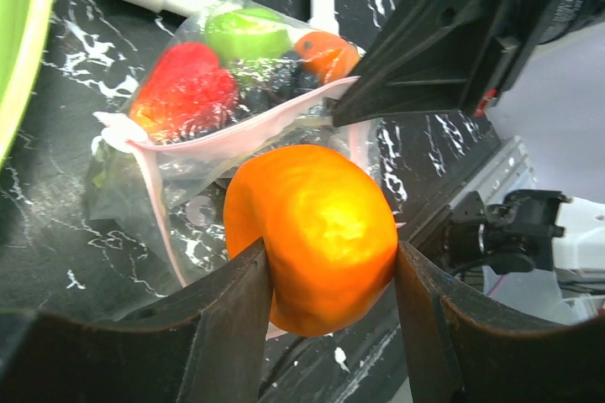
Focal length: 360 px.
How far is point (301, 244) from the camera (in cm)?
11.5
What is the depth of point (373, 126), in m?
0.233
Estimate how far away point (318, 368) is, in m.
0.358
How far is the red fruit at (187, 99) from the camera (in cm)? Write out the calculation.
True size ≈ 5.5 cm
Endpoints: (155, 67), (213, 126)
Size in pixels = sqrt((213 - 155)^2 + (126 - 67)^2) = 83 px
Distance = focal length * true size / size in pixels = 360 * 5.5 / 83 = 23.9 cm
